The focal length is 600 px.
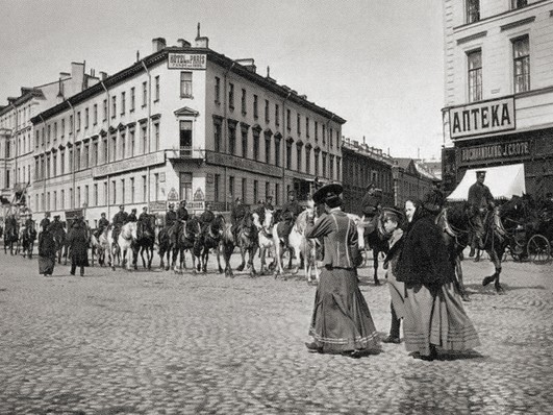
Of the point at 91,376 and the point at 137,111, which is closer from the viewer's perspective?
the point at 91,376

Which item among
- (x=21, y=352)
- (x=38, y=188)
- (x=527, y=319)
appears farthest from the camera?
(x=38, y=188)

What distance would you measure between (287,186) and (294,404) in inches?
1987

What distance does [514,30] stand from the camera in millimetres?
23851

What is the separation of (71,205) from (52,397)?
185 ft

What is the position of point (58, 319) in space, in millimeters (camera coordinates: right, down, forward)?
(-3510, 1805, 9616)

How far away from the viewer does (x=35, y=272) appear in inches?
804

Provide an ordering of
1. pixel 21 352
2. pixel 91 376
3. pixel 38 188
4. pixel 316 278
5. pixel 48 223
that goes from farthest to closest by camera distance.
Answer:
pixel 38 188, pixel 48 223, pixel 316 278, pixel 21 352, pixel 91 376

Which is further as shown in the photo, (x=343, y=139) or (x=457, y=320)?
(x=343, y=139)

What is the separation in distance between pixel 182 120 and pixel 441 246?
38360mm

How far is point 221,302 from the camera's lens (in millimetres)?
11806

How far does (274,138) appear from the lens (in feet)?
175

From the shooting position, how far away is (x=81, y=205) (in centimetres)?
5587

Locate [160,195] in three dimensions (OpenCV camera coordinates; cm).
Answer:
(-844, -87, 4369)

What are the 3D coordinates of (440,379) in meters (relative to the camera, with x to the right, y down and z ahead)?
(1.57, 1.64, 5.81)

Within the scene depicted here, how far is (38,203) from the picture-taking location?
67.8 m

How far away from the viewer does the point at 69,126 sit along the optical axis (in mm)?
59252

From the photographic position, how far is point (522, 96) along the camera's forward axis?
76.3 ft

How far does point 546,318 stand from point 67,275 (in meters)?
14.7

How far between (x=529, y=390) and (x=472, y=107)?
70.8ft

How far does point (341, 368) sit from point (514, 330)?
11.3 ft

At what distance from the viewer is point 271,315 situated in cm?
1003

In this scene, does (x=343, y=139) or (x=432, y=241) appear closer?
(x=432, y=241)
